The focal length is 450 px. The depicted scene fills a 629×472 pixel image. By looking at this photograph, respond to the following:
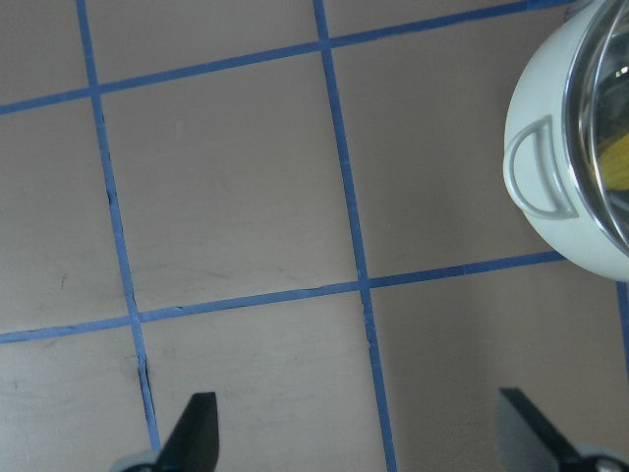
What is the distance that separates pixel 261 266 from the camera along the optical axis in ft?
1.497

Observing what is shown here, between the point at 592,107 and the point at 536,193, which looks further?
the point at 536,193

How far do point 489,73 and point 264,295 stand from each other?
30.5 centimetres

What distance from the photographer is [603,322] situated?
1.412ft

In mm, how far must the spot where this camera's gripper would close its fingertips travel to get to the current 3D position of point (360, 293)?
290

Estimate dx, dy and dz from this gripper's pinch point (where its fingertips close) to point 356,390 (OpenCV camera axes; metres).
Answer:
(0.026, 0.097, 0.294)

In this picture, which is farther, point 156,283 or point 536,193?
point 156,283

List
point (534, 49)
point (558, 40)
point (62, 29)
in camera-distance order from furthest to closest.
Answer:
point (62, 29), point (534, 49), point (558, 40)

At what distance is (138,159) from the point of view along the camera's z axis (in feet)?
1.516

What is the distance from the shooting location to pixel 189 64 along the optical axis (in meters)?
0.453

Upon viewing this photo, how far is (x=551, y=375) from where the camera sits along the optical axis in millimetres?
437

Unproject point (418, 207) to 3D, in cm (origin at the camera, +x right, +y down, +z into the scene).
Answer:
(9.6, -2.6, 44.0)

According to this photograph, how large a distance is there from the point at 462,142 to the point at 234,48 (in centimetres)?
24.1

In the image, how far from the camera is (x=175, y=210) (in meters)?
0.461

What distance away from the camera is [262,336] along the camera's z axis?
0.460m

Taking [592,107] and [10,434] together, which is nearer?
[592,107]

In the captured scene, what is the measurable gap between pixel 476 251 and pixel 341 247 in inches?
5.10

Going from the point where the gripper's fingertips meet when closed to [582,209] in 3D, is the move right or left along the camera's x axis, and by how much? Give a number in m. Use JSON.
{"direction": "right", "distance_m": 0.165}

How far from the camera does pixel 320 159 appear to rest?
44.6cm

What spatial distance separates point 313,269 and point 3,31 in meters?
0.405

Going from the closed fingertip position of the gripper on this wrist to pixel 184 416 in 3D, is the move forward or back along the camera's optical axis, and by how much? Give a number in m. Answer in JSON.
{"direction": "back", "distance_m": 0.032}

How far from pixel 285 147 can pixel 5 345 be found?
0.367 metres

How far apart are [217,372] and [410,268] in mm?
222

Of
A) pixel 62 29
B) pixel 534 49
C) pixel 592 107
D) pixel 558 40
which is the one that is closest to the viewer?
pixel 592 107

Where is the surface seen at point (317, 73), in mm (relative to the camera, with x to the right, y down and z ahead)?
(-1, -158, 443)

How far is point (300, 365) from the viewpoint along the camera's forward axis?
0.458 m

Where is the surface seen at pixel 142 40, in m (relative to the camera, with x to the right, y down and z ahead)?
(-0.178, -0.196, 0.456)
